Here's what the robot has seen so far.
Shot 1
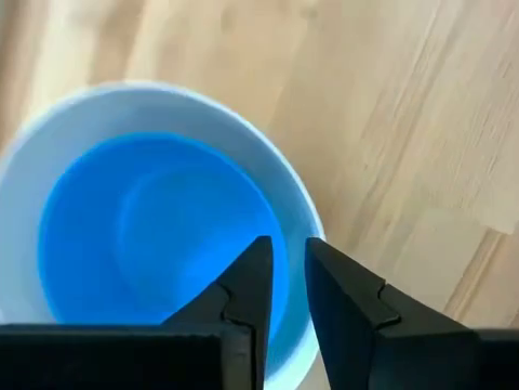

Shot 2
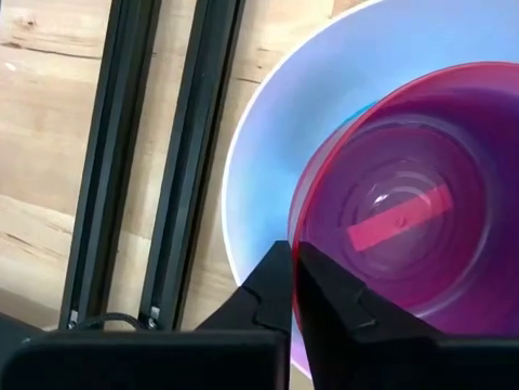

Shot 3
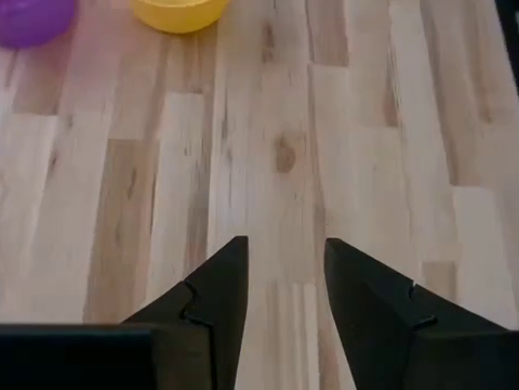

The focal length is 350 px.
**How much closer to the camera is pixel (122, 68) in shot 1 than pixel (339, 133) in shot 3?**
13.0 cm

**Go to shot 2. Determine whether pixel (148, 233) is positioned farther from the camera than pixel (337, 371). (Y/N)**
Y

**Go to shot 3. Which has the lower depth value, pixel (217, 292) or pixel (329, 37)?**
pixel (217, 292)

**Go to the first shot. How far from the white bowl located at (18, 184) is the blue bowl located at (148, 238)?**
approximately 7.0 cm

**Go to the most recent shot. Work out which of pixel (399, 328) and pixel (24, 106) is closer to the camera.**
pixel (399, 328)

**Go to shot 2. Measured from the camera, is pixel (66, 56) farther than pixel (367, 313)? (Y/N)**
Y

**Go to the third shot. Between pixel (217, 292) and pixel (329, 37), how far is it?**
approximately 35.3 cm

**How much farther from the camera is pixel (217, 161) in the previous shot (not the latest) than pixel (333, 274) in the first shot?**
12.8 cm

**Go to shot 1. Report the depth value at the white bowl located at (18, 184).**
approximately 15.6 cm

